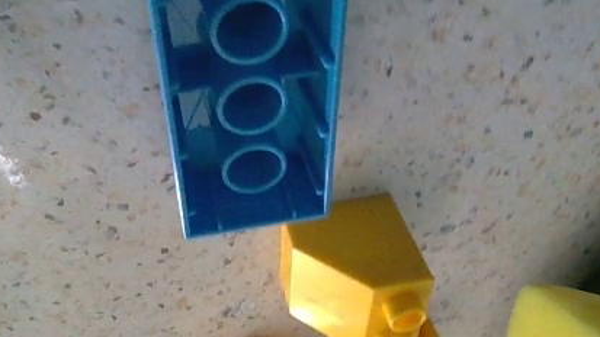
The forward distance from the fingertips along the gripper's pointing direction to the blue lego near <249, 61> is 2 cm.
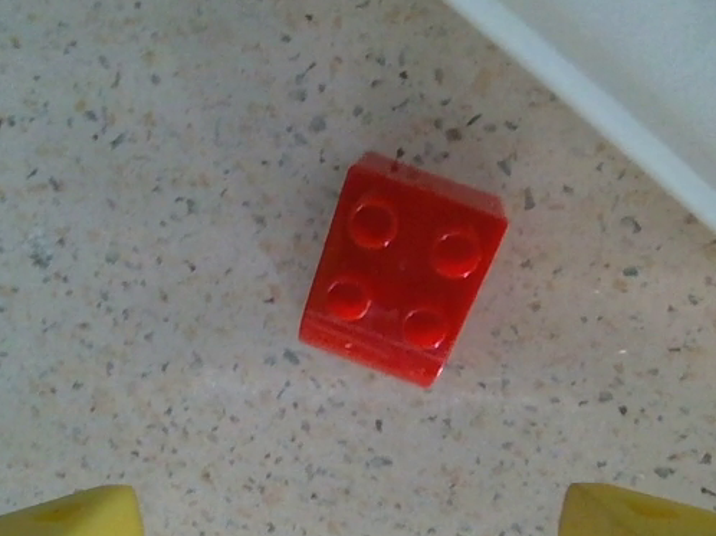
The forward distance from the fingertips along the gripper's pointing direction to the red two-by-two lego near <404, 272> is 3 cm.
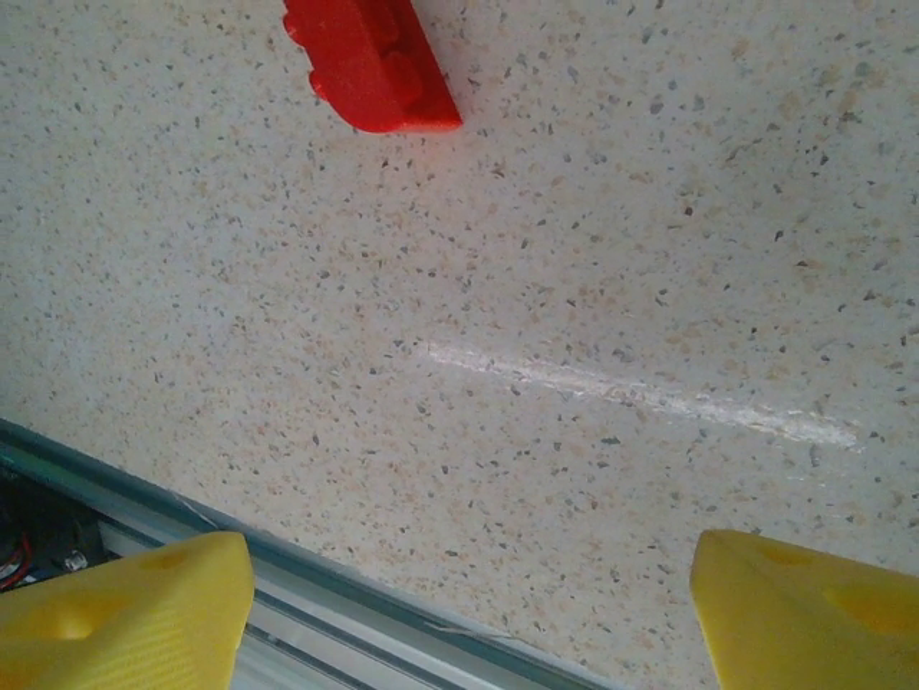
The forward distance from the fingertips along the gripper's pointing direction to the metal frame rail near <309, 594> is 13 cm.
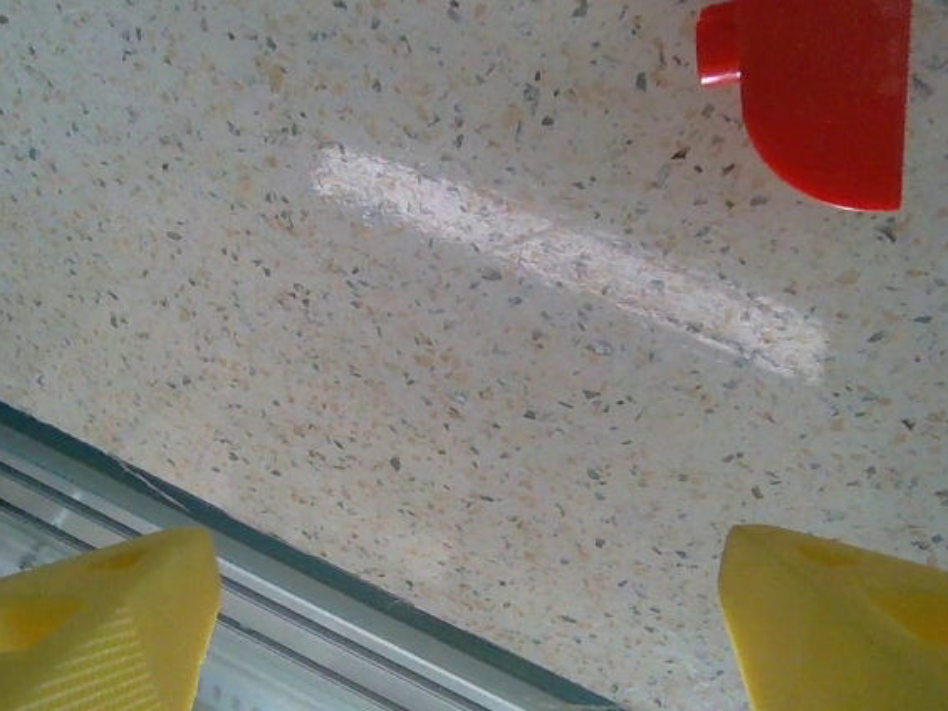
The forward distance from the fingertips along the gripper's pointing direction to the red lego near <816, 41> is 2 cm.
